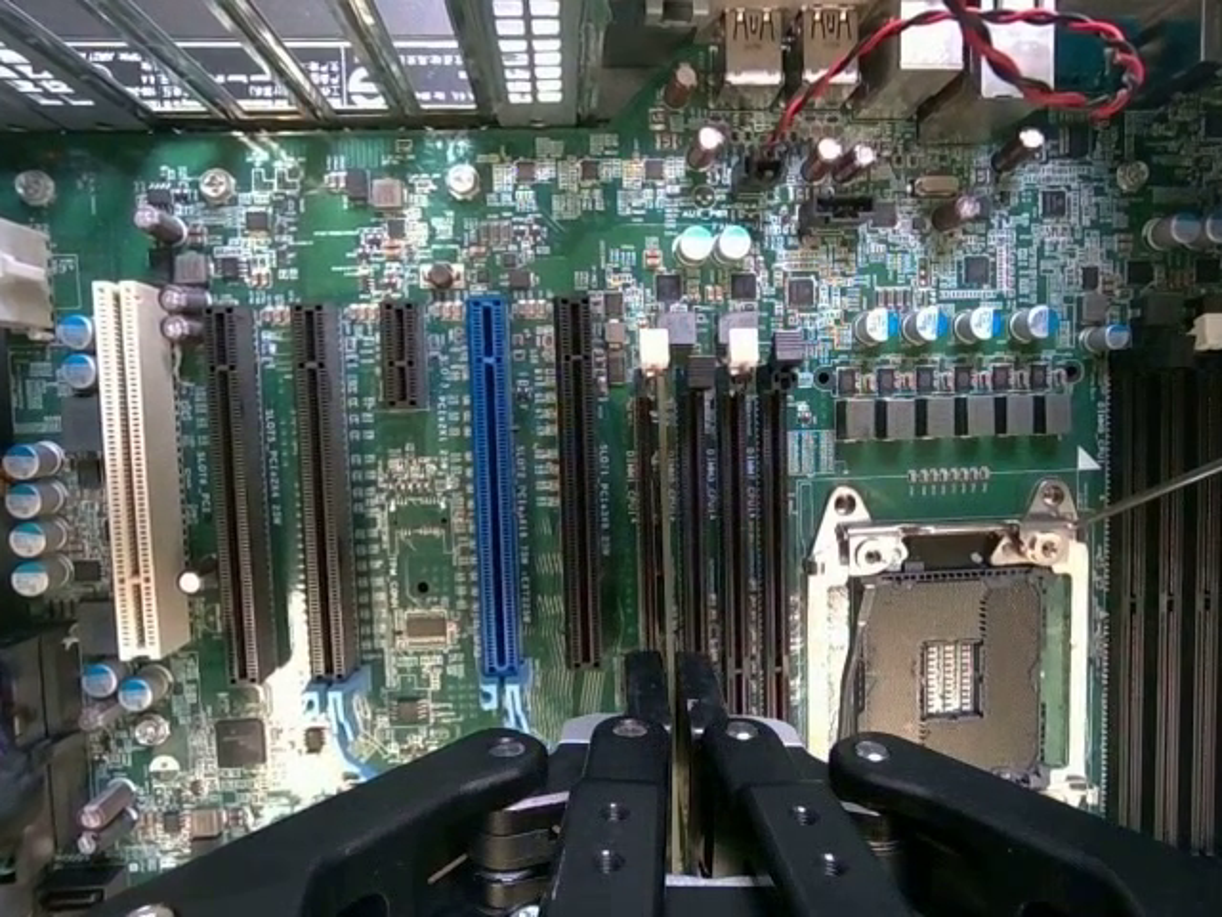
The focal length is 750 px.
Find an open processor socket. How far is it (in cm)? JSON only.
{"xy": [946, 648], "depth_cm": 19.6}
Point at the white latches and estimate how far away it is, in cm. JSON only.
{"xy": [655, 350], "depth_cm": 17.1}
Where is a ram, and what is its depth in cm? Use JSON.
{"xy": [669, 574], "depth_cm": 18.6}
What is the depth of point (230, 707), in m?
0.19
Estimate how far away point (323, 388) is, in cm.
17.8
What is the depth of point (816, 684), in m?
0.20
